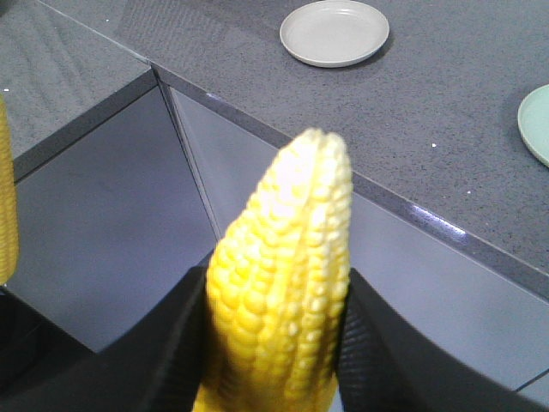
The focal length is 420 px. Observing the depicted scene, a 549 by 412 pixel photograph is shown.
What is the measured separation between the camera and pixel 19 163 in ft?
2.183

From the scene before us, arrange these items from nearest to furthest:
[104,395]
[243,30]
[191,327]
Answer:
[104,395] → [191,327] → [243,30]

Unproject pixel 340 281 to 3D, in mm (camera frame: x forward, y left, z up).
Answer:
(101, -15, -21)

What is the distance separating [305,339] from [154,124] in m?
0.842

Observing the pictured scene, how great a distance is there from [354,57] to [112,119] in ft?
1.488

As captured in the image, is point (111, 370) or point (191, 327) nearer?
point (111, 370)

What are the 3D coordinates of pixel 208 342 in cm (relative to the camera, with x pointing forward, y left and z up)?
(10.5, 1.7, -3.7)

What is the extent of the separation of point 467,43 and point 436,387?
815 millimetres

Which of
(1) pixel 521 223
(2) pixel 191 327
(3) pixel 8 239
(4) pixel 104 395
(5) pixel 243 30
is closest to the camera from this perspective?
(4) pixel 104 395

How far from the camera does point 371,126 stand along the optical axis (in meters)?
0.659

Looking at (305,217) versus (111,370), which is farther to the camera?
(305,217)

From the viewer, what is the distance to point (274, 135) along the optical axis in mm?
697

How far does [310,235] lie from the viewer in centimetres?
9.7

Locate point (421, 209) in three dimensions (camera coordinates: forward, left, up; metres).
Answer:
(0.570, -0.192, -0.021)

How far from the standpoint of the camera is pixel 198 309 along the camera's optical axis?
9.9cm

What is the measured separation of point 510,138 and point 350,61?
0.279m

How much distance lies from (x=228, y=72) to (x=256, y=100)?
9.6 centimetres

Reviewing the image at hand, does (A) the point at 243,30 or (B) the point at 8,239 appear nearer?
(B) the point at 8,239

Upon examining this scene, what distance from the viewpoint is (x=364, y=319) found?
0.294 ft

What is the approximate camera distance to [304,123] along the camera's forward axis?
67.7cm

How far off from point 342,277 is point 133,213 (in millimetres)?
947

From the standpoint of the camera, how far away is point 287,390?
100 millimetres

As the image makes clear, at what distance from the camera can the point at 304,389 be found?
0.333 feet
